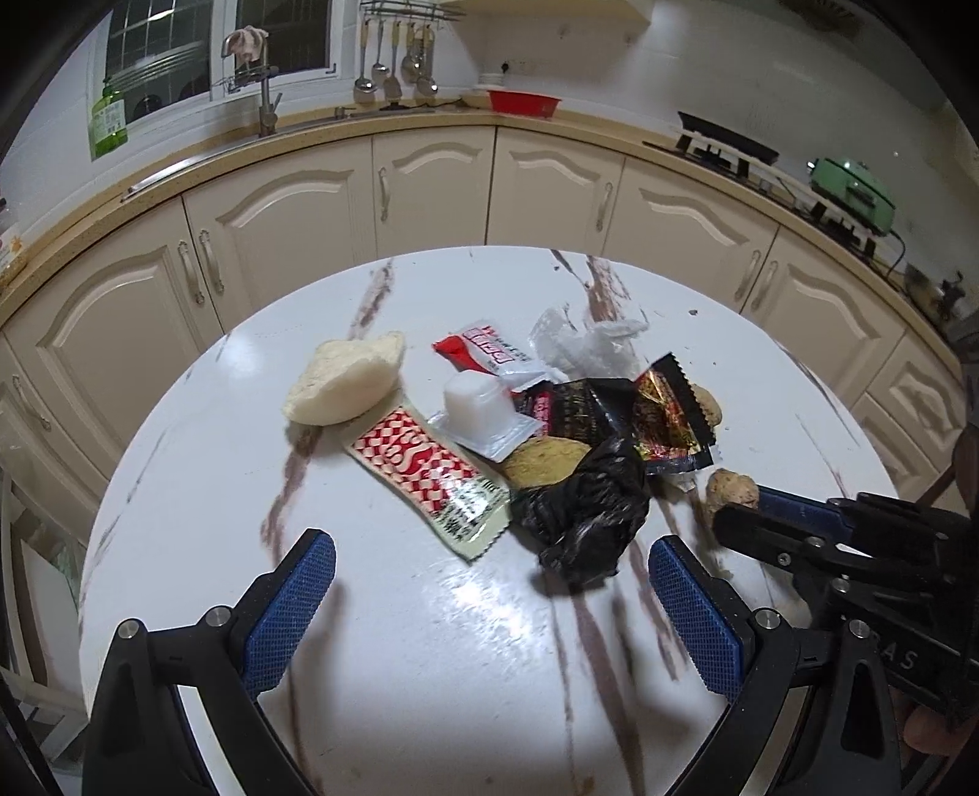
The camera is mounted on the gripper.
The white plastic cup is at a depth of 16cm.
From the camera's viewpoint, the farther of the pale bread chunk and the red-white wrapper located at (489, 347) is the red-white wrapper.
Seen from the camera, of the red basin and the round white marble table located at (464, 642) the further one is the red basin.
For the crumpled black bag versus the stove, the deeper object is the stove.
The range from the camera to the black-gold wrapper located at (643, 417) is 17cm.
